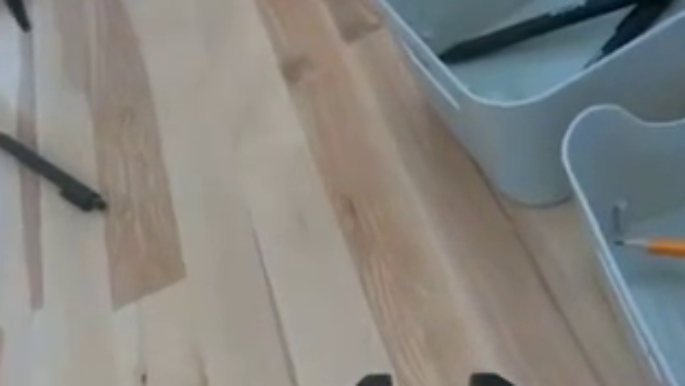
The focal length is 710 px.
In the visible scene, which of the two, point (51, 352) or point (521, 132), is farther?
point (51, 352)

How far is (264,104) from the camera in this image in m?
0.450

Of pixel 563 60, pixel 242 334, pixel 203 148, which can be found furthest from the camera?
pixel 203 148

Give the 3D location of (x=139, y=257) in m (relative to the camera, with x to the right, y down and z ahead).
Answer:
(-0.115, 0.038, 0.408)

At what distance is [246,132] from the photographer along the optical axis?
17.30 inches

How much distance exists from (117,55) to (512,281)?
35.2 centimetres

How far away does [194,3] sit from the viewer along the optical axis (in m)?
0.543

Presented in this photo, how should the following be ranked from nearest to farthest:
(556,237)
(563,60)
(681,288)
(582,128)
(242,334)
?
1. (582,128)
2. (681,288)
3. (556,237)
4. (242,334)
5. (563,60)

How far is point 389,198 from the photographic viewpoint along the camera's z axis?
372mm

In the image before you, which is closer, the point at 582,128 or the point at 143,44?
the point at 582,128

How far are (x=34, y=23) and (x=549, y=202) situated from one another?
46.5cm

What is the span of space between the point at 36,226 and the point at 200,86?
0.138 meters

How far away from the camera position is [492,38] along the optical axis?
15.60 inches

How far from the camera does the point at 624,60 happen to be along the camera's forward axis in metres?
0.276

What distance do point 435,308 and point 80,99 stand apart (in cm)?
32.4

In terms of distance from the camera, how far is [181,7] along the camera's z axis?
1.787ft

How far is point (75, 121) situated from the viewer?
0.506 m

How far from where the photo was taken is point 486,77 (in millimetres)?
395

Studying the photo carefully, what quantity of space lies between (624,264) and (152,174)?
0.923 ft

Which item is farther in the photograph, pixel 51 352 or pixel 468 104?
pixel 51 352

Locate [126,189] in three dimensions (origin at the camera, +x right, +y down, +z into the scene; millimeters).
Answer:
(-133, -1, 446)

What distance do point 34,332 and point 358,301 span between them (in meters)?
0.195

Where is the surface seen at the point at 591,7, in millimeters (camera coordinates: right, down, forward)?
(129, -95, 379)
